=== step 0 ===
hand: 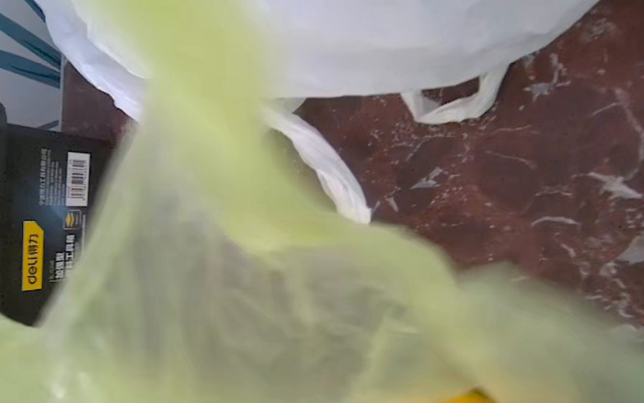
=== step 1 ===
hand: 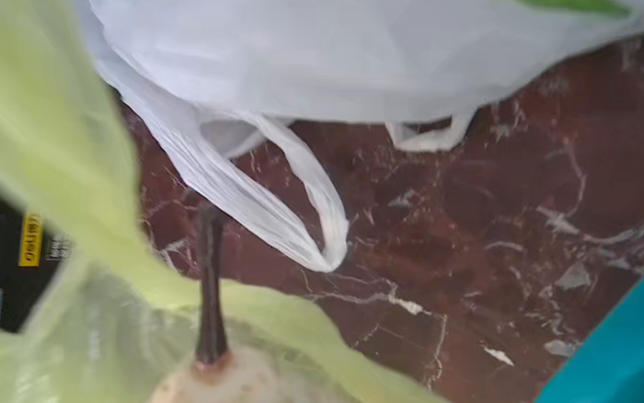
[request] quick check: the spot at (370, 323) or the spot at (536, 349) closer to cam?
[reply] The spot at (536, 349)
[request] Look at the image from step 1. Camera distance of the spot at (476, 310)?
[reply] 262 mm
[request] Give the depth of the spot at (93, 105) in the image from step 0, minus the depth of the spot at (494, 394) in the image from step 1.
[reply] 195 mm
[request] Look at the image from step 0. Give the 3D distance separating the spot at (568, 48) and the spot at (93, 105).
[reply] 388 mm
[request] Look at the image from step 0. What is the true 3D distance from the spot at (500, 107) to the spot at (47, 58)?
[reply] 510 mm
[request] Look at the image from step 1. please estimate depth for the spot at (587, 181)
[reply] 243 mm
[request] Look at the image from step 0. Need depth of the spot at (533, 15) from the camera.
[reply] 191 mm
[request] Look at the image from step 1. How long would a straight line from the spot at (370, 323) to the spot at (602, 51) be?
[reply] 167 mm
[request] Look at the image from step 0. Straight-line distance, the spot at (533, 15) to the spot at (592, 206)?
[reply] 80 mm
